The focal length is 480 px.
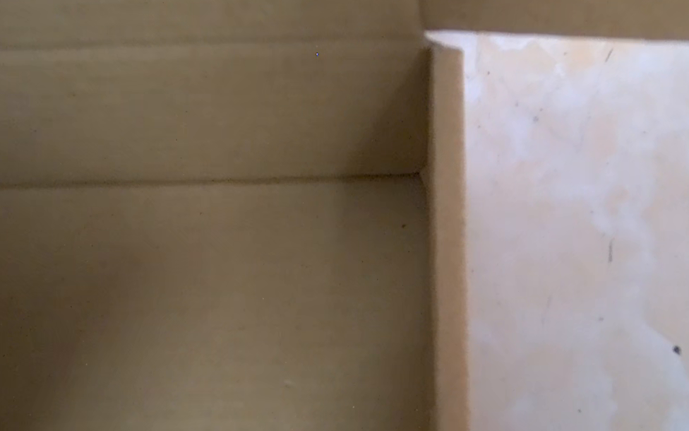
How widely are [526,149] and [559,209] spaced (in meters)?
0.018

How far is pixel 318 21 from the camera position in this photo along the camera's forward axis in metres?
0.077

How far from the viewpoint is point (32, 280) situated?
147 millimetres

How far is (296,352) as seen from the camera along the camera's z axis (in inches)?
4.85

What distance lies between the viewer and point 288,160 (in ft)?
0.411

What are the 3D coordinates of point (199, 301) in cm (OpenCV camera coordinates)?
(-3.6, 2.2, 13.3)

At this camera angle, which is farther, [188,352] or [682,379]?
[188,352]

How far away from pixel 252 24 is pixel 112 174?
0.261ft

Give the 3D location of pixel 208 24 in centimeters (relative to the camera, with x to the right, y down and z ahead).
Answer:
(-1.9, -2.7, 8.1)

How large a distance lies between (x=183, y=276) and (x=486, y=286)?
3.13 inches

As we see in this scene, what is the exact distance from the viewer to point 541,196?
4.63 inches

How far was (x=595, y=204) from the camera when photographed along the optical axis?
0.372 ft

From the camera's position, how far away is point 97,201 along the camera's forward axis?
0.488 feet

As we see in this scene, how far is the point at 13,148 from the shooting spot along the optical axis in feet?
0.441

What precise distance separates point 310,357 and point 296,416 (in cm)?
1.4

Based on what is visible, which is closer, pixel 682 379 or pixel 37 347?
pixel 682 379

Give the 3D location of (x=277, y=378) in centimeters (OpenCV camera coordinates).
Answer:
(-1.5, 3.9, 12.3)

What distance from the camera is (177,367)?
13.0 cm

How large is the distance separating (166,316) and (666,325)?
12.7cm

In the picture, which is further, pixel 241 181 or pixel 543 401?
pixel 241 181

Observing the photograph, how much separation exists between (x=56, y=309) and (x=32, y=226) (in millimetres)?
24
